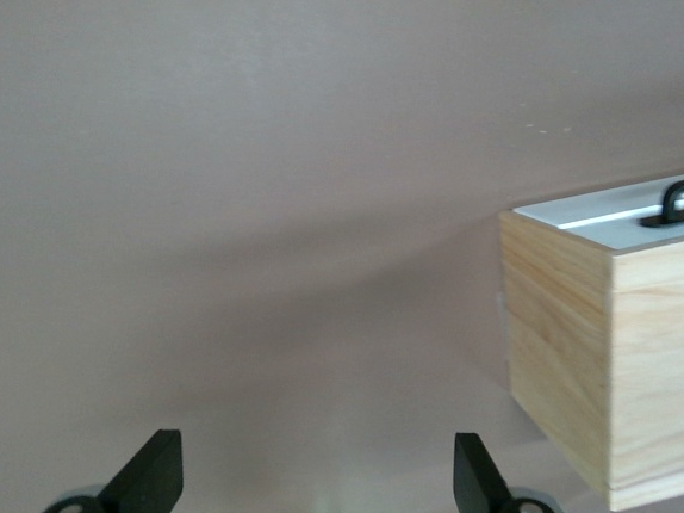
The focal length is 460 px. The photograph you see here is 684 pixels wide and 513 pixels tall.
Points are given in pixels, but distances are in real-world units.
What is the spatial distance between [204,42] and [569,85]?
0.397 m

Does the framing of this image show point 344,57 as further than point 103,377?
No

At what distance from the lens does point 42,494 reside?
573 mm

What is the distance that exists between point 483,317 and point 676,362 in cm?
22.3

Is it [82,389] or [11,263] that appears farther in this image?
[82,389]

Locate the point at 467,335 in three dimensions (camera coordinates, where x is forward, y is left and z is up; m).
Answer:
(0.590, -0.162, -0.102)

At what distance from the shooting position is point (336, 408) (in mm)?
594

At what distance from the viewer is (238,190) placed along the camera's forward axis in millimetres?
504

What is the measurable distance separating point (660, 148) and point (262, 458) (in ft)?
2.077

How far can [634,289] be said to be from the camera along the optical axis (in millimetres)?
366

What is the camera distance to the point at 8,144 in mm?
464

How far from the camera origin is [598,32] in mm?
505

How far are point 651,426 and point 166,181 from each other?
0.528 metres

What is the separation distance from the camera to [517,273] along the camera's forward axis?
0.533 meters

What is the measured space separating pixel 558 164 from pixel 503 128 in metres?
0.083

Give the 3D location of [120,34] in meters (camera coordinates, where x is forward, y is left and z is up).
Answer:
(0.450, 0.213, 0.214)

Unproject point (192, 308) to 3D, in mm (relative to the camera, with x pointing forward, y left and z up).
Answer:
(533, 172, -60)

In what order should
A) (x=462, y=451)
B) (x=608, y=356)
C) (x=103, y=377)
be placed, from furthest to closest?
(x=103, y=377)
(x=608, y=356)
(x=462, y=451)

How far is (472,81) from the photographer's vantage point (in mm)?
504

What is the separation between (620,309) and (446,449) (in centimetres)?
35.7

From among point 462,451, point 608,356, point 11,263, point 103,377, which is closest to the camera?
point 462,451

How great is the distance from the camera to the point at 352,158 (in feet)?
1.671

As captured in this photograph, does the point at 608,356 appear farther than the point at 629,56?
No
